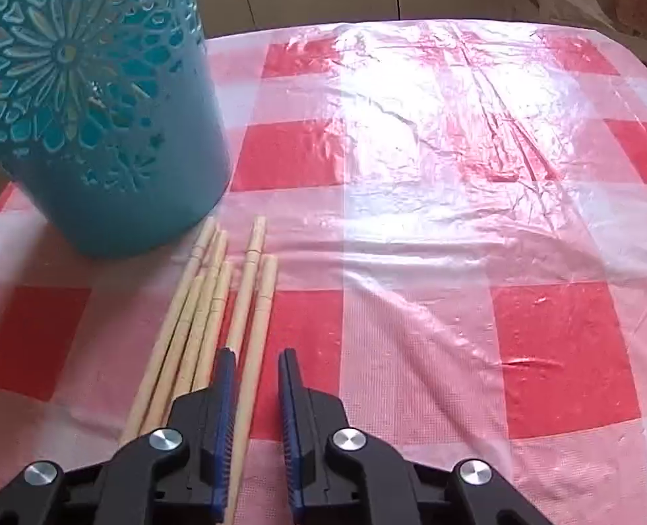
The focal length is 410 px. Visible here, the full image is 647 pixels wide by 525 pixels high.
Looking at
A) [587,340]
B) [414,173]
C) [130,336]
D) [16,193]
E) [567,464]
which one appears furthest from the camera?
[16,193]

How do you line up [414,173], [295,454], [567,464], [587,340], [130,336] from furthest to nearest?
1. [414,173]
2. [130,336]
3. [587,340]
4. [567,464]
5. [295,454]

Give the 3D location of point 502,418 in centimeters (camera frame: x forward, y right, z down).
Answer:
(11.6, 6.0, 4.9)

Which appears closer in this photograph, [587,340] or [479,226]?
[587,340]

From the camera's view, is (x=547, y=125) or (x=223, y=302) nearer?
(x=223, y=302)

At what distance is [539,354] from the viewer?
0.419 ft

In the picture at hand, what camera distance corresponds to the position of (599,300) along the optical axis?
13.5cm

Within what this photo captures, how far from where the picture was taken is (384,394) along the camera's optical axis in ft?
0.41

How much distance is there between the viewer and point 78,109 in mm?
113

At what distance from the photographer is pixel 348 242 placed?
6.56 inches

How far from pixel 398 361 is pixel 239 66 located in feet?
0.82

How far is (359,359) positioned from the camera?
0.443ft

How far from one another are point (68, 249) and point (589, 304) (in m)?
0.24

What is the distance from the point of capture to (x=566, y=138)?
0.19 meters

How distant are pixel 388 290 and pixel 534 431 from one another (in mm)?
74

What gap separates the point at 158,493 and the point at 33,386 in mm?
116

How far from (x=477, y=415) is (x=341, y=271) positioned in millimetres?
75

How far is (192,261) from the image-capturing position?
0.17 meters

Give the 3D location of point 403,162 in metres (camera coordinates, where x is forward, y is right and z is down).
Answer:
(0.193, 0.040, -0.048)

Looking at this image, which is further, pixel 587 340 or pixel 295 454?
pixel 587 340

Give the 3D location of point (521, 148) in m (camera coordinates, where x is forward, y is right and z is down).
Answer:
(0.191, 0.106, -0.059)

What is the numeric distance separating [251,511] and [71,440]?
0.246ft

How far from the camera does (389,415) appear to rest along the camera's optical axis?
12.2 cm
